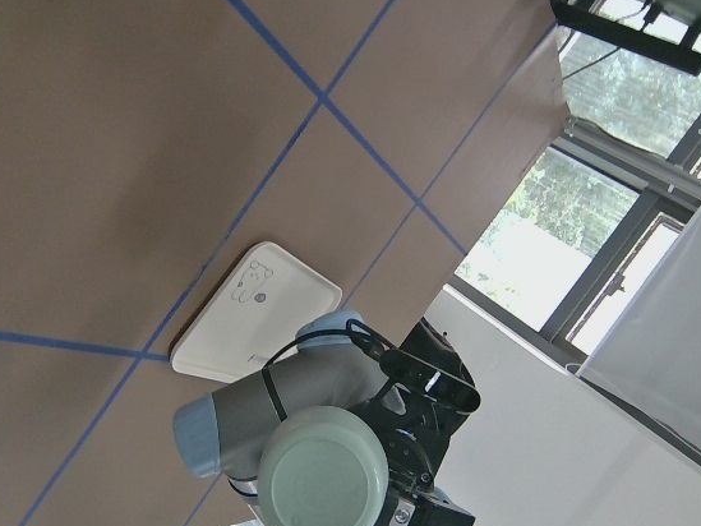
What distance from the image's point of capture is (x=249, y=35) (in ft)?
1.956

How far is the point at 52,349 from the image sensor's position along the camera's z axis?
2.094 ft

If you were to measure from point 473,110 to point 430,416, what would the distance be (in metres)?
0.679

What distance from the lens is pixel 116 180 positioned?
1.890ft

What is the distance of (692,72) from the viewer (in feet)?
3.564

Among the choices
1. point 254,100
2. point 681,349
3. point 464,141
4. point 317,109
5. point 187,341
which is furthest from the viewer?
point 681,349

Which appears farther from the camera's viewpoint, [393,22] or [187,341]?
[187,341]

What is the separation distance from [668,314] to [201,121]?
87.45 inches

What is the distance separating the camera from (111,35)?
490 mm

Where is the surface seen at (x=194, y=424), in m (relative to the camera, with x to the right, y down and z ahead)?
(-0.152, 0.158, 0.575)

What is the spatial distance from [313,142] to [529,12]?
48.2 centimetres

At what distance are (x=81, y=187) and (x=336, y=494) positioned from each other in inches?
14.34

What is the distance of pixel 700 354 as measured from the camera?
2242 millimetres

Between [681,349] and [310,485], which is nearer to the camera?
[310,485]

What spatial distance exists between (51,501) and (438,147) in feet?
2.617

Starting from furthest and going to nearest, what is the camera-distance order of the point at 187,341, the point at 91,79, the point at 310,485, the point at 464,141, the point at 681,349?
the point at 681,349
the point at 464,141
the point at 187,341
the point at 91,79
the point at 310,485

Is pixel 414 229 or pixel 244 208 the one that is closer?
pixel 244 208

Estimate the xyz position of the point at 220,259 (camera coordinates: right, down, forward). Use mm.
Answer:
(-169, -4, 764)

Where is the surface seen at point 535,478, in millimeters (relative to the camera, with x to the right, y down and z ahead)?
(710, 827, 2303)

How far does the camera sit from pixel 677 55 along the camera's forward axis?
1096mm

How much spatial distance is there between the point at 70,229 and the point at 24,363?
0.168 meters

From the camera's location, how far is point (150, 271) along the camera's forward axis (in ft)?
2.237

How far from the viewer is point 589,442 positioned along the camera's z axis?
2.255 m
